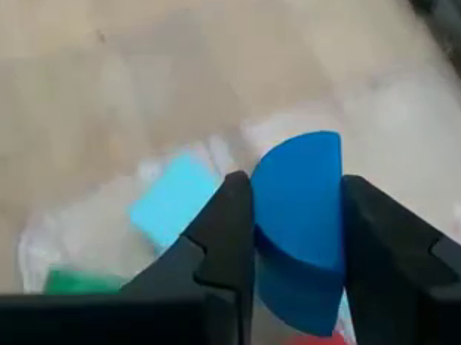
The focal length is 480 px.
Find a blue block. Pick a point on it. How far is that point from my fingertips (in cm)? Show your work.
Where the fingertips would meet: at (299, 197), depth ~ 10.9 cm
Blue block: at (297, 213), depth ~ 9.3 cm
Forward = object depth - fingertip depth = 9.3 - 10.9 = -1.6 cm
Right of the fingertips ~ -0.2 cm
Down from the fingertips ~ 0.1 cm
Distance = sqrt(forward**2 + right**2 + down**2) = sqrt((-1.6)**2 + (-0.2)**2 + 0.1**2) = 1.6 cm
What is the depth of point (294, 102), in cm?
24.3
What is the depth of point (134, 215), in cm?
19.9
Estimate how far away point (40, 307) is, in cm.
3.5
